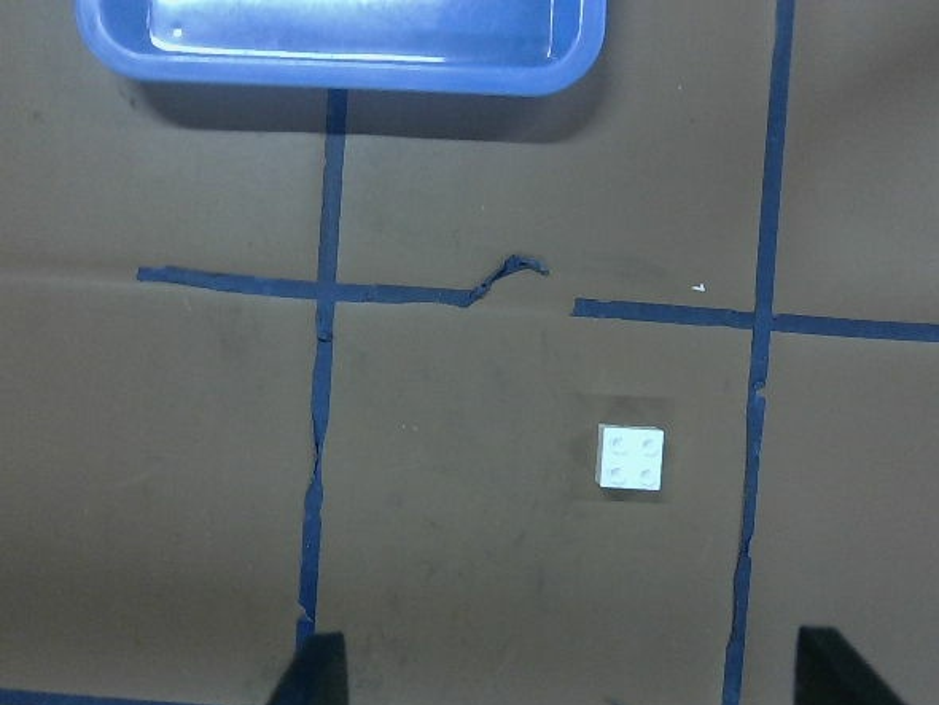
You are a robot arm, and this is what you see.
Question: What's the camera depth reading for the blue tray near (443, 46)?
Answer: It's 15.6 inches away.

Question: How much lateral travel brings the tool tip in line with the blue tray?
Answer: Best guess: 2.0 inches left.

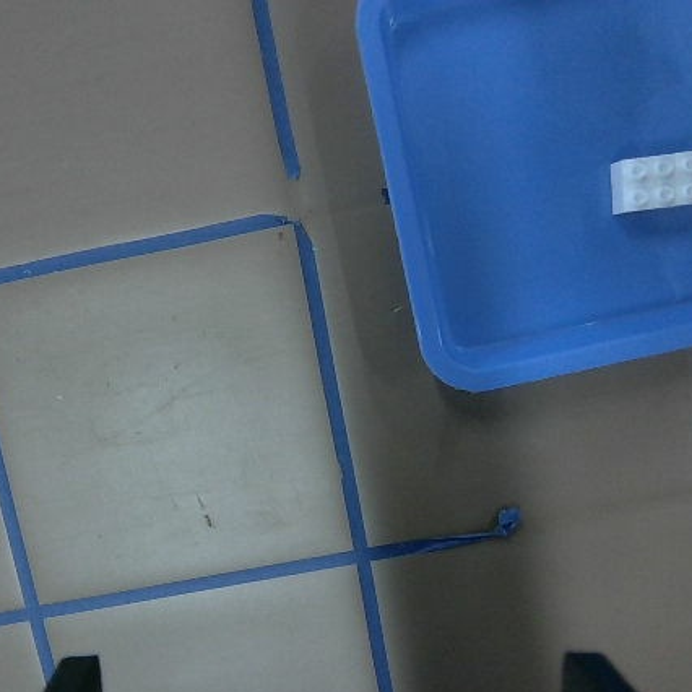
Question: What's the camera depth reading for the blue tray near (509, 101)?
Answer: It's 19.0 inches away.

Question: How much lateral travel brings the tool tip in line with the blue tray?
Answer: Best guess: 5.2 inches right.

